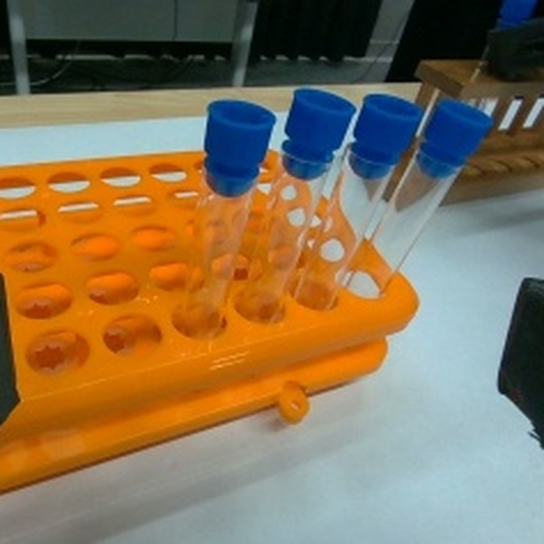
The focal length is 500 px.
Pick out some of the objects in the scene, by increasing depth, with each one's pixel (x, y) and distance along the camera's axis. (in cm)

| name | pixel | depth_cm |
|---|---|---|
| test tube with blue cap | [237, 136] | 11.4 |
| test tube with blue cap | [317, 120] | 12.2 |
| test tube with blue cap | [386, 125] | 13.0 |
| test tube with blue cap | [453, 131] | 14.1 |

